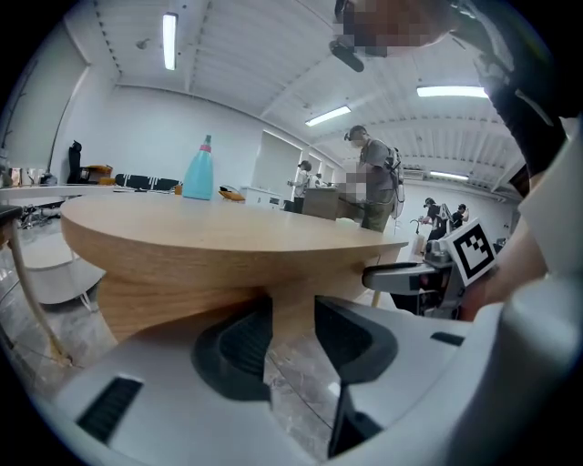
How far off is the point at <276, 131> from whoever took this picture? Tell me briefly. Around 3.39 metres.
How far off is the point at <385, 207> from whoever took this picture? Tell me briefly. Around 1.17 metres.
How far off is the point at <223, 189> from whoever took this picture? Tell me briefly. Around 2.80 metres.
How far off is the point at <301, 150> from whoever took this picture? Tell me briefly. Around 4.10 metres.
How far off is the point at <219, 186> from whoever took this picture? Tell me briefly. Around 2.93 metres.
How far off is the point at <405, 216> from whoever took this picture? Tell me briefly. Around 4.01 metres.
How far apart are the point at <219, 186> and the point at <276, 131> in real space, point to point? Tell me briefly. Looks like 2.22 metres.
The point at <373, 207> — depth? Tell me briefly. Roughly 1.23 metres from the viewpoint.
